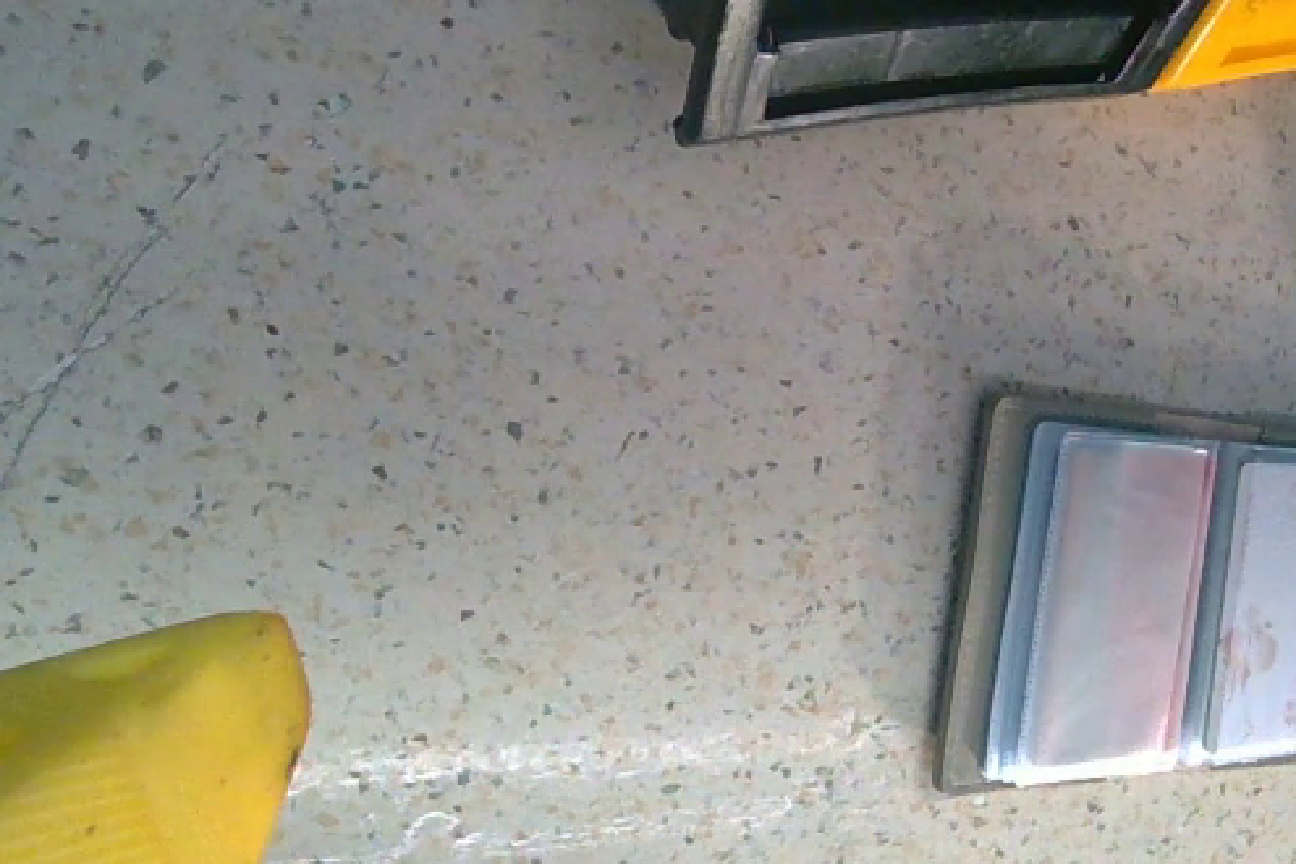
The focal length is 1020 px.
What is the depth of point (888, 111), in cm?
21.8
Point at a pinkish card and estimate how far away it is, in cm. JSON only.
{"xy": [1106, 606], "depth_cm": 27.2}
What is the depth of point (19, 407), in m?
0.181
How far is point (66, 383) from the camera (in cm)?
18.4
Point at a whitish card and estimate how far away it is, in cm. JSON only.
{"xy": [1284, 593], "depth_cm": 30.2}
